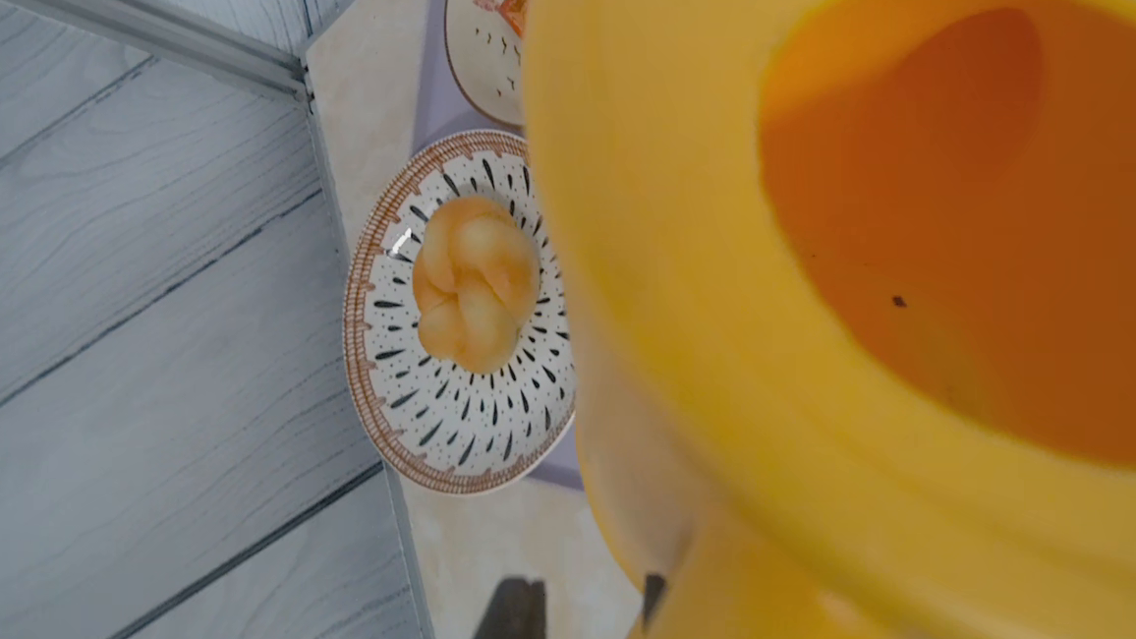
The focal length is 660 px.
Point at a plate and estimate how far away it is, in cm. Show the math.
Position in the image: (464, 431)
Edge pixels: (427, 147), (478, 491)
Apparent span = sqrt((478 - 427)**2 + (491 - 147)**2) = 348 px
Physical span ~ 20.1 cm
Distance from the camera = focal length * physical span / apparent span = 660 * 20.1 / 348 = 38.1 cm
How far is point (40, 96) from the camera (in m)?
0.44
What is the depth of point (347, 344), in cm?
43.7
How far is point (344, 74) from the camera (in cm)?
54.3
